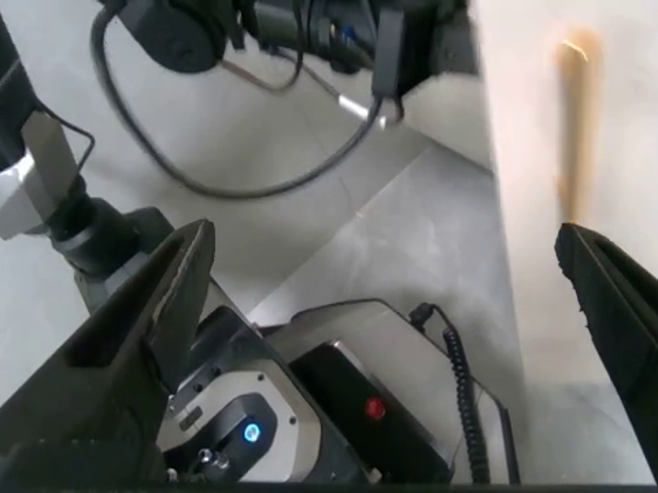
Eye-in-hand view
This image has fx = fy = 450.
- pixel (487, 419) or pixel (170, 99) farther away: pixel (170, 99)
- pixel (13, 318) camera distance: 77 cm
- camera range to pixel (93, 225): 53 cm
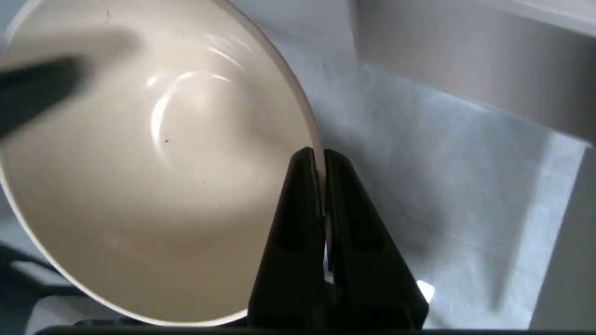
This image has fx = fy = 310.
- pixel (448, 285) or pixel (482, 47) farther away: pixel (448, 285)
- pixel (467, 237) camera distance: 64 cm
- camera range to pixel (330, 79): 69 cm
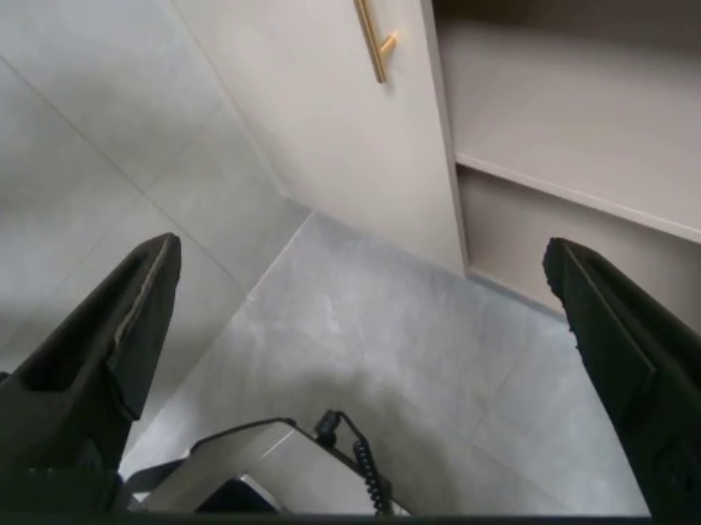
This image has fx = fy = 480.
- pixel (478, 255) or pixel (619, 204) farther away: pixel (478, 255)
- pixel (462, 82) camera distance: 64 cm
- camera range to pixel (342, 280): 106 cm
